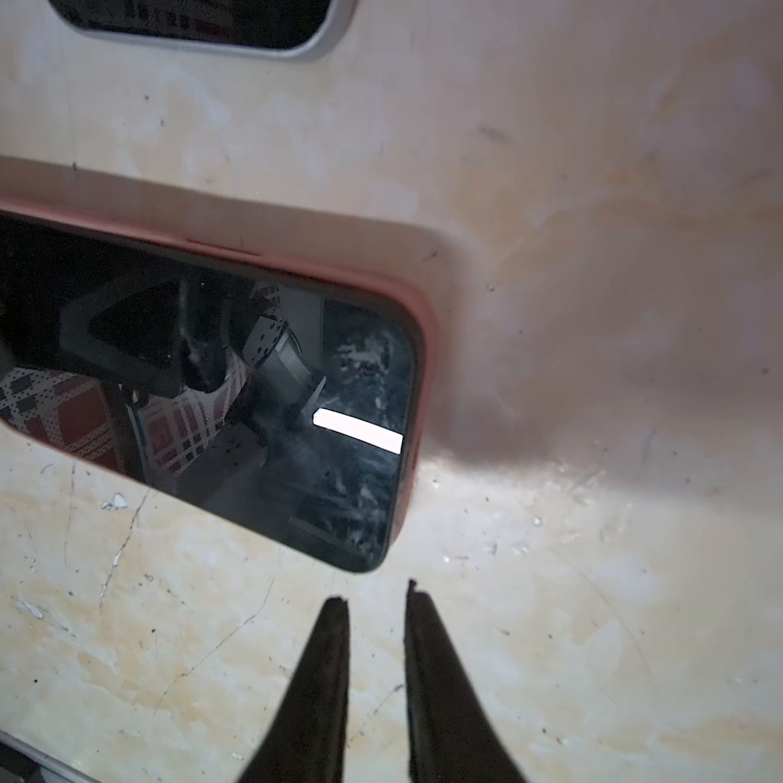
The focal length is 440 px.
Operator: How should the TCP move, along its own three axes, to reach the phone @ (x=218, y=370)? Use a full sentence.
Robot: The hand-frame displacement from the fingertips to the phone @ (x=218, y=370) is 0.038 metres left, 0.041 metres up and 0.038 metres forward.
